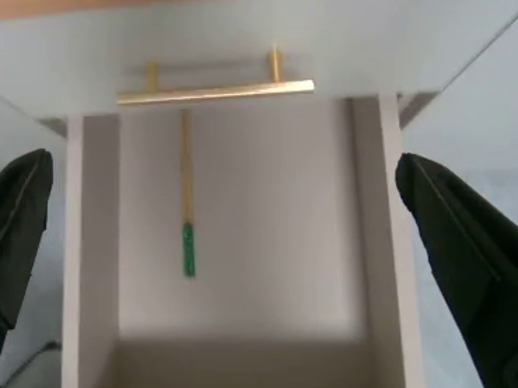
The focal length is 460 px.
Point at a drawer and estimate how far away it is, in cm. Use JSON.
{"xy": [275, 338], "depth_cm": 57.9}
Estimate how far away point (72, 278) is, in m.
0.490
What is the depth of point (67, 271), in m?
0.491
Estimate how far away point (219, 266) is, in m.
0.603
